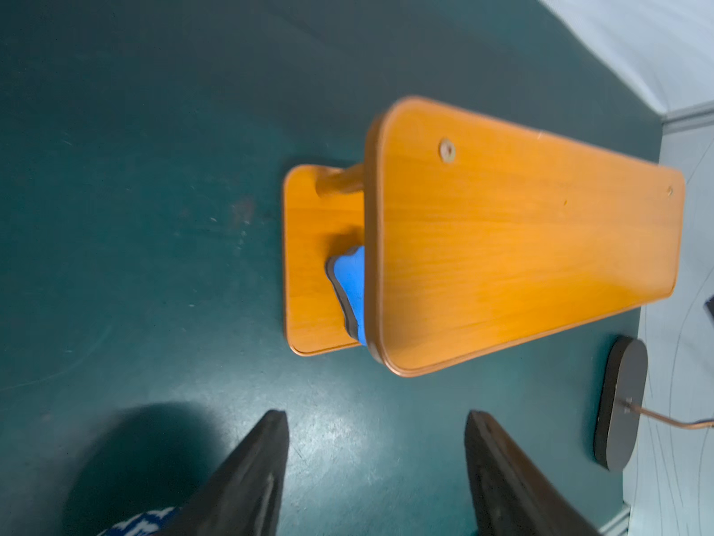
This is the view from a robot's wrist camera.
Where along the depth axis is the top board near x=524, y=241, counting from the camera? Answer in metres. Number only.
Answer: 0.138
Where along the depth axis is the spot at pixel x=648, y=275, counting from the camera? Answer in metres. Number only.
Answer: 0.203
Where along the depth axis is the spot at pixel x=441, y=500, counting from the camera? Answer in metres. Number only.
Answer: 0.327
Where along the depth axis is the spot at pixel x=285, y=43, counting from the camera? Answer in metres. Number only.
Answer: 0.216
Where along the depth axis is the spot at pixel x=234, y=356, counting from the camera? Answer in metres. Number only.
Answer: 0.221
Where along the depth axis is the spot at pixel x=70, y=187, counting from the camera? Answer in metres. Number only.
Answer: 0.176
